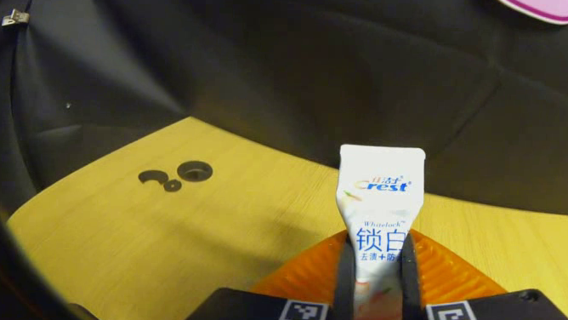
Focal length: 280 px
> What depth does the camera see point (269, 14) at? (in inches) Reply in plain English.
Depth: 11.0 inches.
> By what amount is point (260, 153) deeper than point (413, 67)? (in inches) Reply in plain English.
My estimate is 7.7 inches.
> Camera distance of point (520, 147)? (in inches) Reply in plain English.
It's about 9.3 inches away.
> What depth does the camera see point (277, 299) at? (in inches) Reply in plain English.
The depth is 3.3 inches.
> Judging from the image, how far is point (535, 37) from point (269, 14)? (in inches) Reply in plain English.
My estimate is 11.7 inches.
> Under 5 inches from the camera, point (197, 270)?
No.
